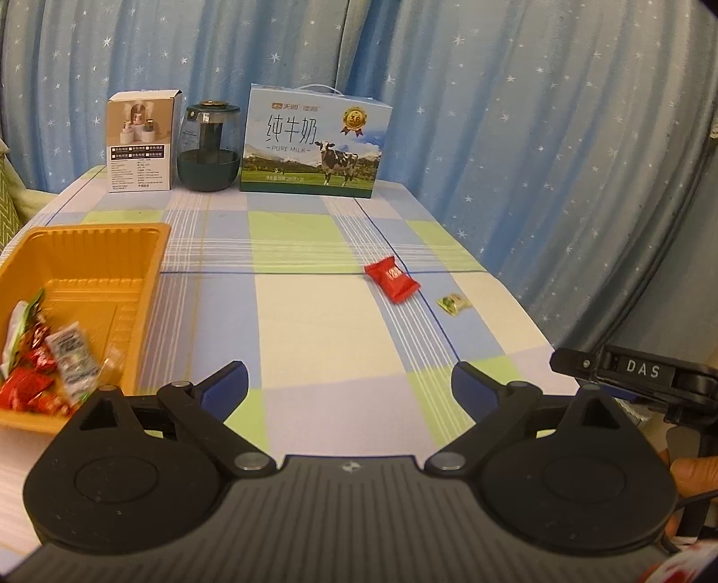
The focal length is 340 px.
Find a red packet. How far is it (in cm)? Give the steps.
Pixel: (392, 280)
Opposite edges: (378, 262), (409, 296)
Span in the image = √((409 - 378)² + (296 - 262)²) = 46 px
Physical span ≈ 6.1 cm
Distance = focal length × physical span / span in the image = 340 × 6.1 / 46 = 45.1 cm
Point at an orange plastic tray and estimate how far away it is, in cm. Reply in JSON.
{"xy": [98, 274], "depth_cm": 33.1}
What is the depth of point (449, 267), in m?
0.53
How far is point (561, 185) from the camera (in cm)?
89.3
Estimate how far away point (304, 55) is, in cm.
62.7
